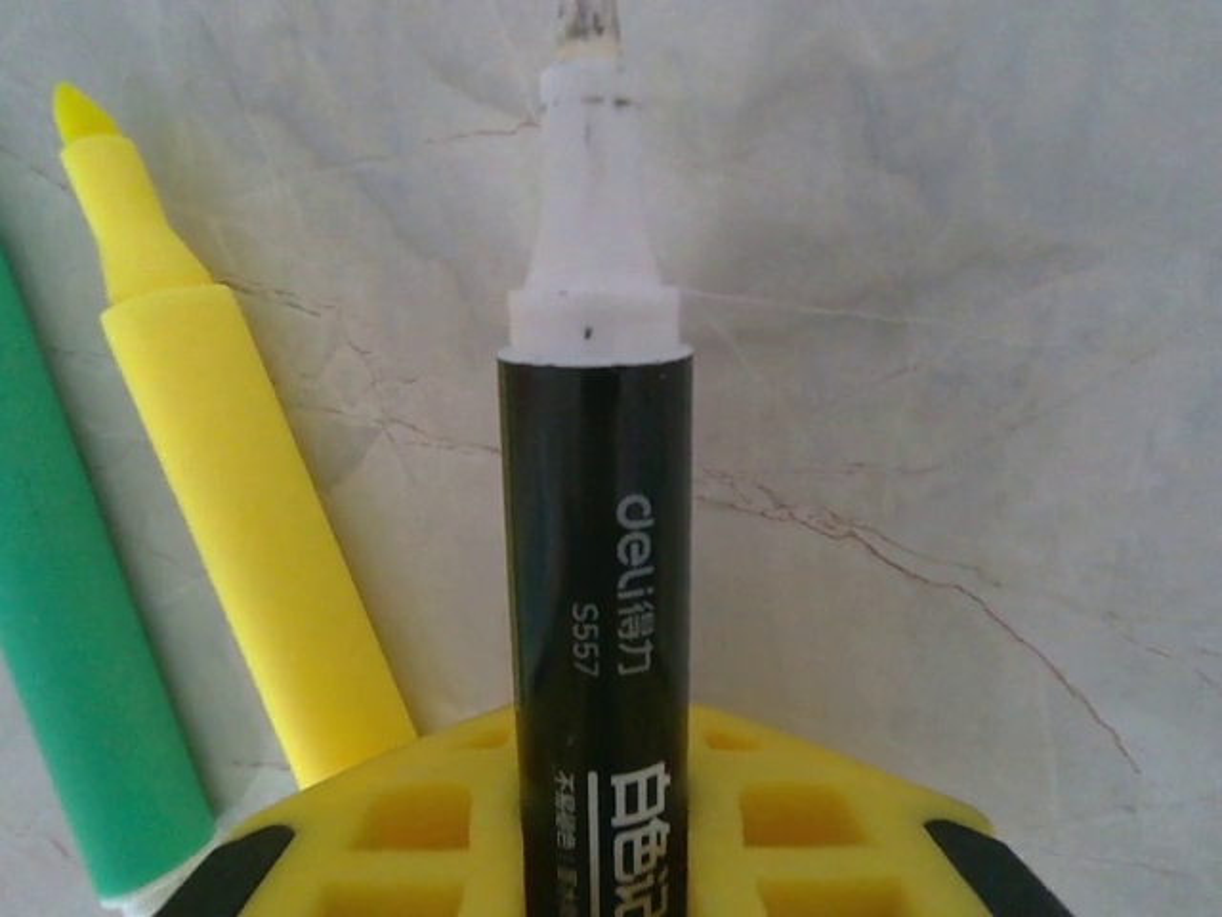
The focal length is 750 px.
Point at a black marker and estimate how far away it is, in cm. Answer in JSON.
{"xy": [596, 363], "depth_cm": 5.0}
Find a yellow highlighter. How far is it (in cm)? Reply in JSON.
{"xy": [176, 329], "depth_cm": 8.3}
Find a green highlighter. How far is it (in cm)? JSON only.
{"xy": [73, 640], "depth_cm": 9.8}
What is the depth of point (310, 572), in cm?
8.7
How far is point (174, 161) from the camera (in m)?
0.10
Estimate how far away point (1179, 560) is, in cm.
7.8
